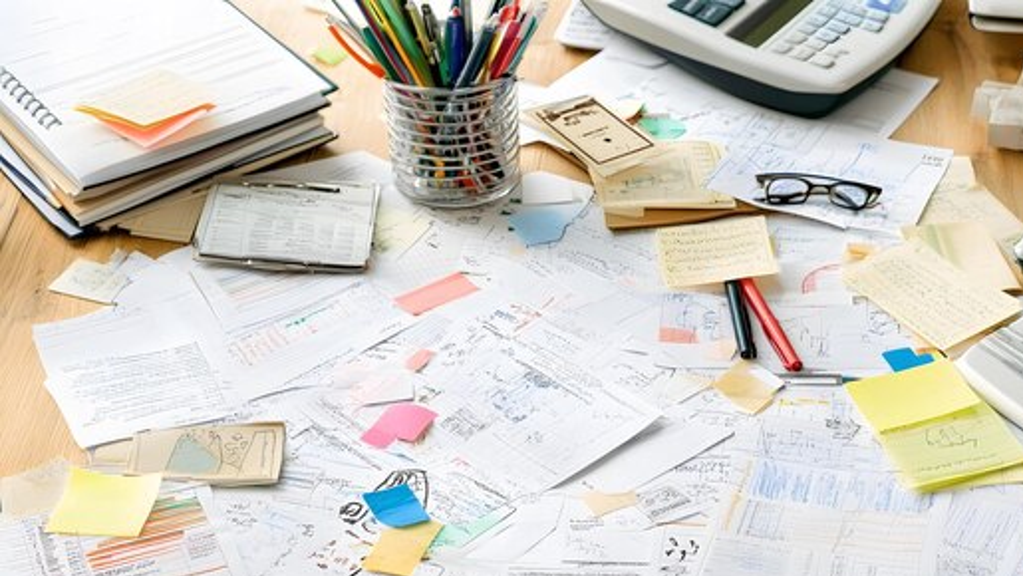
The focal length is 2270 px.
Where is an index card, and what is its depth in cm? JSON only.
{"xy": [930, 294], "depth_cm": 162.3}
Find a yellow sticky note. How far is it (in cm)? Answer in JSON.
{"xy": [952, 449], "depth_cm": 149.9}
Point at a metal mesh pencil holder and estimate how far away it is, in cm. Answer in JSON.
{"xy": [453, 142], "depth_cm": 167.0}
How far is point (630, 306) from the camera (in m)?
1.617
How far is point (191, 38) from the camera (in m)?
1.788
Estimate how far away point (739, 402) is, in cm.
153.4
